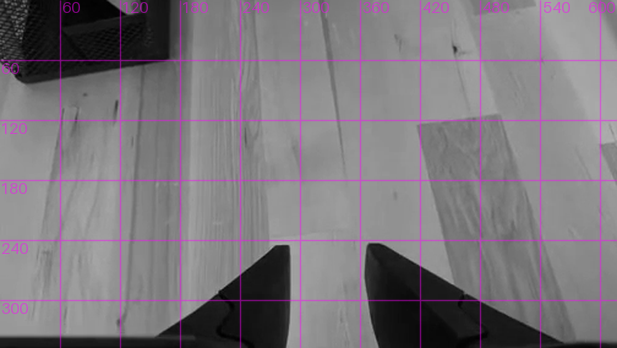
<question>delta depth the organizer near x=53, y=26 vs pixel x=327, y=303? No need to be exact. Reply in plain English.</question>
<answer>The camera's distance to the organizer near x=53, y=26 is greater than its distance to pixel x=327, y=303 by 0.04 m.</answer>
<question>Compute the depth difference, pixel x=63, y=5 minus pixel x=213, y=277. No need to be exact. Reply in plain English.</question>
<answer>How much farther pixel x=63, y=5 is than pixel x=213, y=277 from the camera: 0.04 m.</answer>
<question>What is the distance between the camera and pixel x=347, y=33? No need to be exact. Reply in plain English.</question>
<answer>The photo places pixel x=347, y=33 at a depth of 0.26 m.</answer>
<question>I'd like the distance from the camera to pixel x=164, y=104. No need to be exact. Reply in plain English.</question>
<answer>In camera coordinates, pixel x=164, y=104 has a depth of 0.25 m.</answer>
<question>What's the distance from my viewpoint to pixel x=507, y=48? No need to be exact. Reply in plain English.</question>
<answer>Pixel x=507, y=48 sits 0.25 m from the camera.</answer>
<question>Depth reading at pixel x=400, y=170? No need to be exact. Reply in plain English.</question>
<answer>The camera is separated from pixel x=400, y=170 by 0.22 m.</answer>
